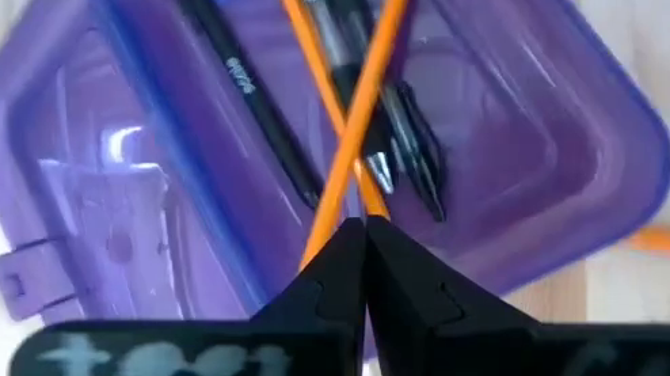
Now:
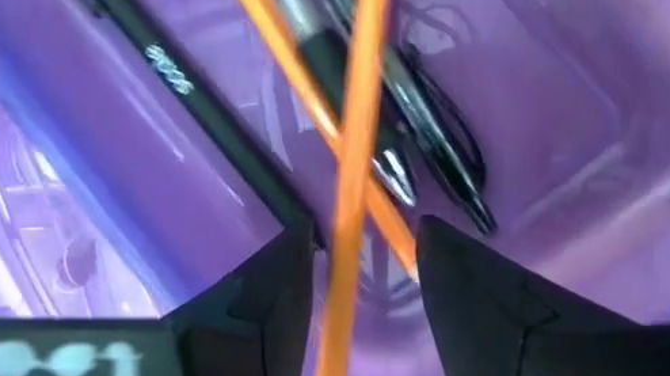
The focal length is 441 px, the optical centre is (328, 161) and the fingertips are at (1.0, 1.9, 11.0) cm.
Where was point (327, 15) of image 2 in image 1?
[353, 55]
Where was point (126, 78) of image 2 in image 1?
[212, 79]
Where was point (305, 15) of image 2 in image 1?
[339, 53]
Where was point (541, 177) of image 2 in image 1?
[487, 185]
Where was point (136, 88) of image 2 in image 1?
[216, 86]
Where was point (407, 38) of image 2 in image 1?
[404, 79]
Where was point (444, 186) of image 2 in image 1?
[414, 182]
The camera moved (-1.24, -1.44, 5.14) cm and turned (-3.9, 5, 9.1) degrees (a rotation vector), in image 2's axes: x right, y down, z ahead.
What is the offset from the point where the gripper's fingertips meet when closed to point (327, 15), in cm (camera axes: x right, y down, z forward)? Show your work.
In image 1: (353, 55)
Lens distortion: small
Without the rotation = (353, 55) rotated by (3.9, -5, -9.1) degrees = (295, 23)
Disparity in x = 295 − 327 = -32 px
Pixels from centre = 295 − 328 = -33 px
Depth = (focal length × move right − pixels from centre × move ahead) / disparity = (441 × (-1.24) − (-33) × 5.14) / (-32) = (-546.84 − (-169.62)) / (-32) = -377.22 / (-32) = 11.8 cm
Right of the camera = (x − centre x) × depth / focal length = (327 − 328) × 11.8 / 441 = 0.0 cm
Down from the camera = (y − centre y) × depth / focal length = (15 − 161) × 11.8 / 441 = -3.9 cm
Offset = (right, down, depth) − fingertips = (0.0, -3.9, 11.8) − (1.0, 1.9, 11.0) = (-1.0, -5.8, 0.8) cm
Would the fingertips close on that exact spot? no
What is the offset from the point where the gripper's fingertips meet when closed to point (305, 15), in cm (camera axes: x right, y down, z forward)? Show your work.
In image 1: (339, 53)
Lens distortion: small
Without the rotation = (339, 53) rotated by (3.9, -5, -9.1) degrees = (280, 23)
Disparity in x = 280 − 305 = -25 px
Pixels from centre = 280 − 328 = -48 px
Depth = (focal length × move right − pixels from centre × move ahead) / disparity = (441 × (-1.24) − (-48) × 5.14) / (-25) = (-546.84 − (-246.72)) / (-25) = -300.12 / (-25) = 12.0 cm
Right of the camera = (x − centre x) × depth / focal length = (305 − 328) × 12.0 / 441 = -0.6 cm
Down from the camera = (y − centre y) × depth / focal length = (15 − 161) × 12.0 / 441 = -4.0 cm
Offset = (right, down, depth) − fingertips = (-0.6, -4.0, 12.0) − (1.0, 1.9, 11.0) = (-1.6, -5.9, 1.0) cm
Would the fingertips close on that exact spot? no
